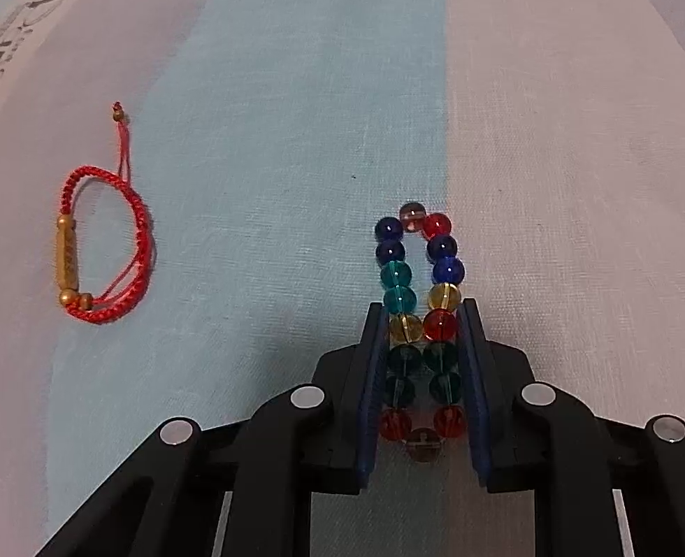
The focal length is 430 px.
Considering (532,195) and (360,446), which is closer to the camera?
(360,446)

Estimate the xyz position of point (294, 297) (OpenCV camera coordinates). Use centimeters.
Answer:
(-1.6, 0.6, 14.4)

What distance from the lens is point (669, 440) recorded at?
5.8 cm

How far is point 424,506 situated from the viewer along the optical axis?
0.116 meters

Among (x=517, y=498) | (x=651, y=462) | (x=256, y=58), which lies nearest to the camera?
(x=651, y=462)

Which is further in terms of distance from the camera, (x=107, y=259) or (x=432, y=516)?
(x=107, y=259)

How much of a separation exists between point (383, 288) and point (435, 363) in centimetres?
3.0

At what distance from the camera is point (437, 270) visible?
0.452ft

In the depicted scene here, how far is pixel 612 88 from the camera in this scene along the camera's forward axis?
0.160 meters

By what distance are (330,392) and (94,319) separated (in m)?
0.107

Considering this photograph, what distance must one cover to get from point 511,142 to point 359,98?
6.7cm

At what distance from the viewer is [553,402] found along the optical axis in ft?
0.245

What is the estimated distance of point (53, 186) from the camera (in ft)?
0.580

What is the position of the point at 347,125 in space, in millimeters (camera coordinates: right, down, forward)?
(1, -62, 167)

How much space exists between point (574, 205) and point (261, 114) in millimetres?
135

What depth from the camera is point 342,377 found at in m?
0.095

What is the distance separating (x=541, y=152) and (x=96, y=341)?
0.625ft

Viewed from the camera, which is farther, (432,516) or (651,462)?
(432,516)

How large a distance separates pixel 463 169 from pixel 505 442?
0.363ft

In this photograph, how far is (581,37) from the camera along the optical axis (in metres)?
0.174

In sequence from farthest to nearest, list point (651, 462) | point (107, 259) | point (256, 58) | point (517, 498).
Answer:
point (256, 58) > point (107, 259) > point (517, 498) > point (651, 462)

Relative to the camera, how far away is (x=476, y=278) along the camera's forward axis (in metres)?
0.138

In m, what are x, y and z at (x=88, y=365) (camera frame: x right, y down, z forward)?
(-0.099, 0.037, 0.144)
